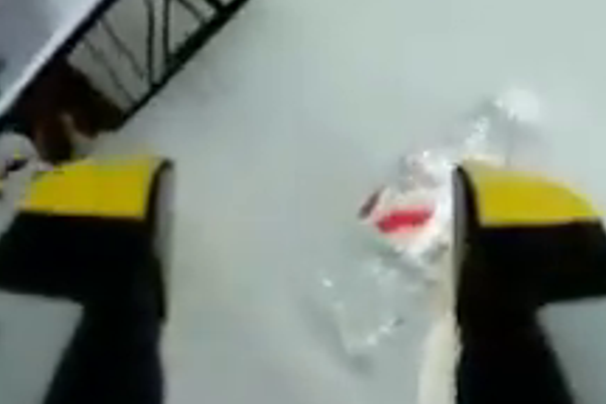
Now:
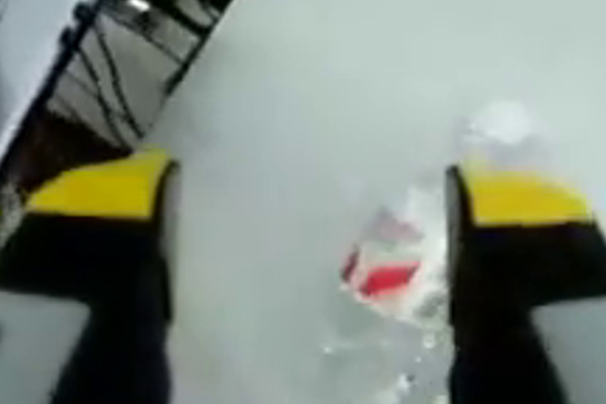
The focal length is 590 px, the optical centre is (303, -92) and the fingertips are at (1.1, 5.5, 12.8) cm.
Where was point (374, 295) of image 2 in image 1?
[390, 232]
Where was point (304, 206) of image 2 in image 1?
[321, 160]
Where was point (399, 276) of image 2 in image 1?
[415, 218]
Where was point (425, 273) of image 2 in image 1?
[437, 217]
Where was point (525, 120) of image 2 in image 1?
[537, 106]
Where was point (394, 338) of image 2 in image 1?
[394, 282]
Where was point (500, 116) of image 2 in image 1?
[516, 100]
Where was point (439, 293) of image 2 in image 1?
[446, 247]
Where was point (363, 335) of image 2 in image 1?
[362, 281]
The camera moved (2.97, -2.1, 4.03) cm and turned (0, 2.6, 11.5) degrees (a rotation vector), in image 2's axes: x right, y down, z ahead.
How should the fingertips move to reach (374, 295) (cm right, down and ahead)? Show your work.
In image 1: (390, 232)
Lens distortion: too large to triangulate
Depth ≈ 22.1 cm
Right of the camera ≈ 3.2 cm
Down from the camera ≈ 17.4 cm
Offset = (right, down, depth) - fingertips = (3.2, 17.4, 22.1) - (1.1, 5.5, 12.8) = (2.1, 11.9, 9.3) cm
Would the fingertips close on that exact spot? no
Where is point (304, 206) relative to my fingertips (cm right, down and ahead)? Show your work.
In image 1: (321, 160)
Lens distortion: too large to triangulate
Depth ≈ 35.5 cm
Right of the camera ≈ 0.0 cm
Down from the camera ≈ 19.7 cm
Offset = (right, down, depth) - fingertips = (0.0, 19.7, 35.5) - (1.1, 5.5, 12.8) = (-1.1, 14.2, 22.7) cm
Would the fingertips close on that exact spot? no
